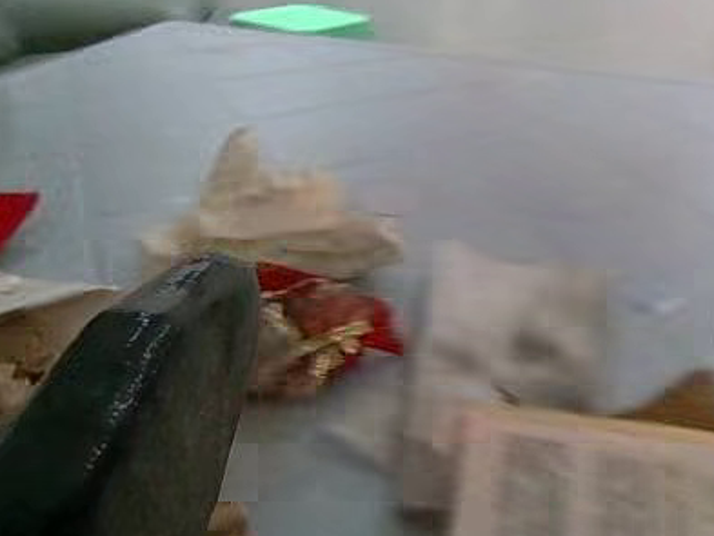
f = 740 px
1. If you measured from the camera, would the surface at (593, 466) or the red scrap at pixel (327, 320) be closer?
surface at (593, 466)
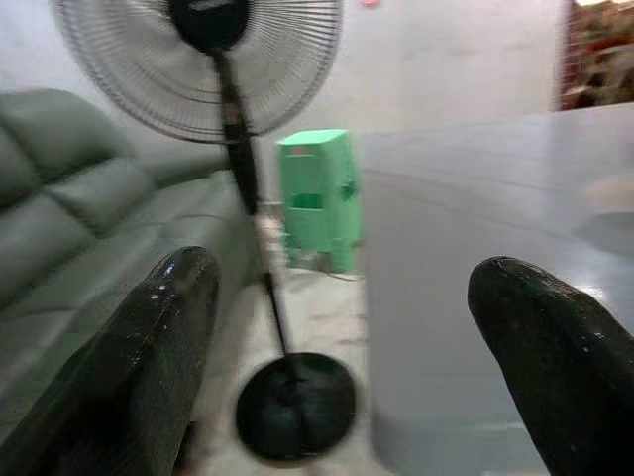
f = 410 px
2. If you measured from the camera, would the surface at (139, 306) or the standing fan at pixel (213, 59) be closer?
surface at (139, 306)
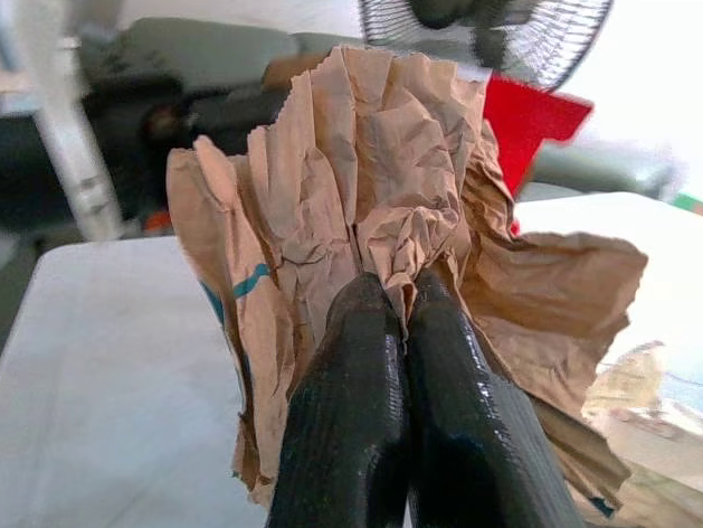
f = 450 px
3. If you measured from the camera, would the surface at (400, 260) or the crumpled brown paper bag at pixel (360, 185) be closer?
surface at (400, 260)
